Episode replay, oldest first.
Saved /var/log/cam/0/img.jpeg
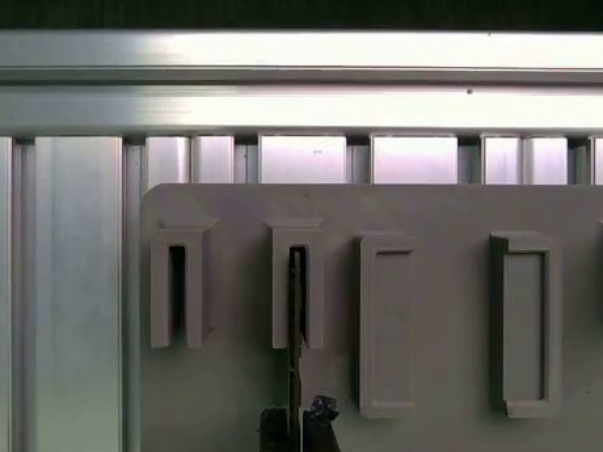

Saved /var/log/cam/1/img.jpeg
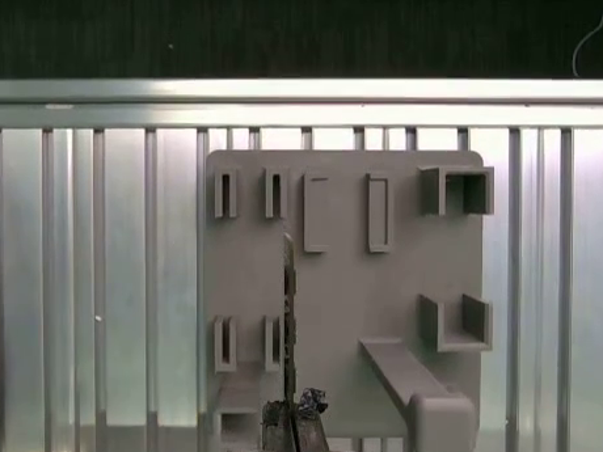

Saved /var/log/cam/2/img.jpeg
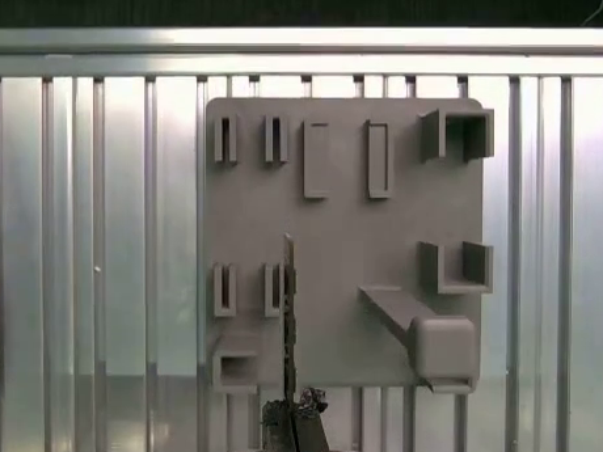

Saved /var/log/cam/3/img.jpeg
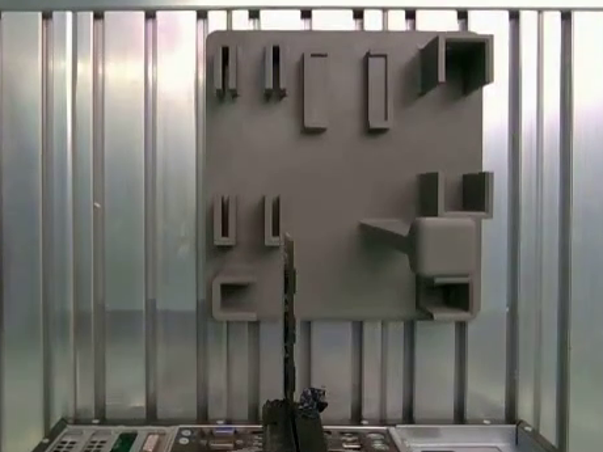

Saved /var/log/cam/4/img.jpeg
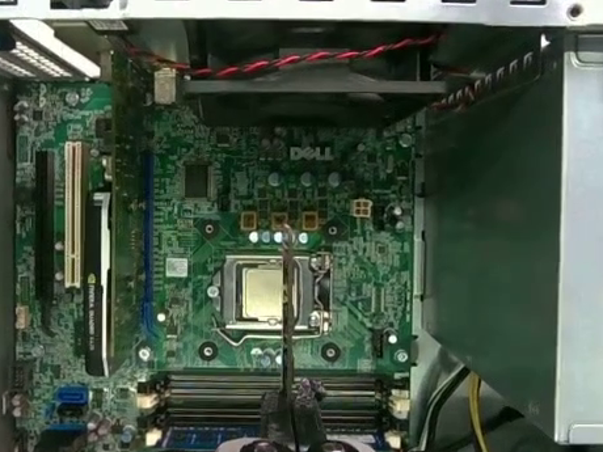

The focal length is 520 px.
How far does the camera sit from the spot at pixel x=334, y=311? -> 32.5cm
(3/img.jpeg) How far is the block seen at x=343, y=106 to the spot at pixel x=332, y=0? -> 8.2cm
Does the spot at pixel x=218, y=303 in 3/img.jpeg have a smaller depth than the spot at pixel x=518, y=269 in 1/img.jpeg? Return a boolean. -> True
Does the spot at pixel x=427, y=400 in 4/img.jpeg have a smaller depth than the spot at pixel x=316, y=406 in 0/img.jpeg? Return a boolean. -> False
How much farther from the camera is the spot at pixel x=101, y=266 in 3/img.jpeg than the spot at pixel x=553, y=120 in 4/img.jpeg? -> 19.9cm
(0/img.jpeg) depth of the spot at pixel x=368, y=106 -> 18.6cm
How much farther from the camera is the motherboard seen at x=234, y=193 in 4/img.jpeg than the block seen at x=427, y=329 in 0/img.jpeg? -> 13.2cm
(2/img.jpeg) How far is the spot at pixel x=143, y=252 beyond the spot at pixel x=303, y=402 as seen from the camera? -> 23.0cm
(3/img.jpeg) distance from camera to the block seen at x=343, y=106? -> 38.6cm
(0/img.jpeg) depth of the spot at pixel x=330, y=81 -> 18.5cm
